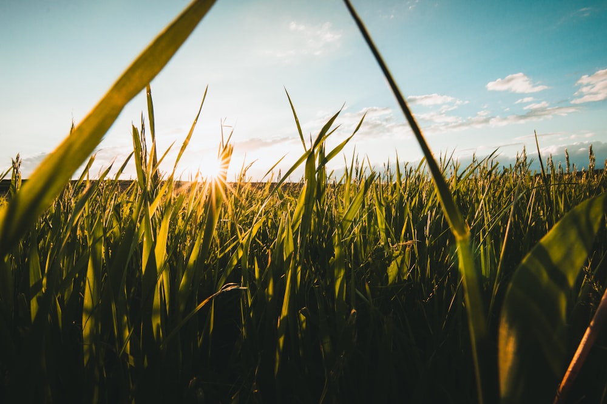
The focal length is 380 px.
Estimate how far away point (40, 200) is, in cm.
18.4
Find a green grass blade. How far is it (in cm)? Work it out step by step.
Location: (296, 121)
Opposite edges: (285, 88), (306, 150)
Apparent span = sqrt((306 - 285)^2 + (150 - 88)^2) = 65 px
Physical span ≈ 9.0 cm
Depth = focal length * physical span / apparent span = 380 * 9.0 / 65 = 52.6 cm
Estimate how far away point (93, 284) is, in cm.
40.5
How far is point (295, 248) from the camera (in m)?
0.483
